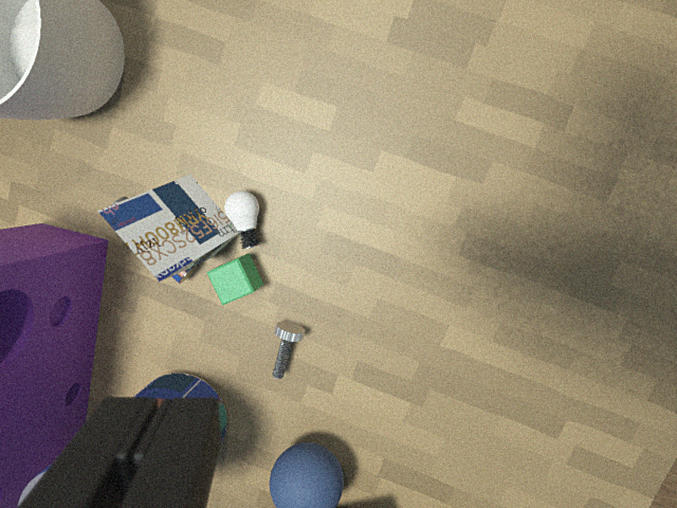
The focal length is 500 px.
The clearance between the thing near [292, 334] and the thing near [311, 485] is 44 mm.
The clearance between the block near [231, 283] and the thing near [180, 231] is 7 mm.
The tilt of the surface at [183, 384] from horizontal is 90 degrees.
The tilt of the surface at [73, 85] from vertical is 3 degrees.
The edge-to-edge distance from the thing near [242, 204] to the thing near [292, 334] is 52 mm.
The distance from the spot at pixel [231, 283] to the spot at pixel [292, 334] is 50 mm.
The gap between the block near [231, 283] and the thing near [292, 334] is 26 mm.
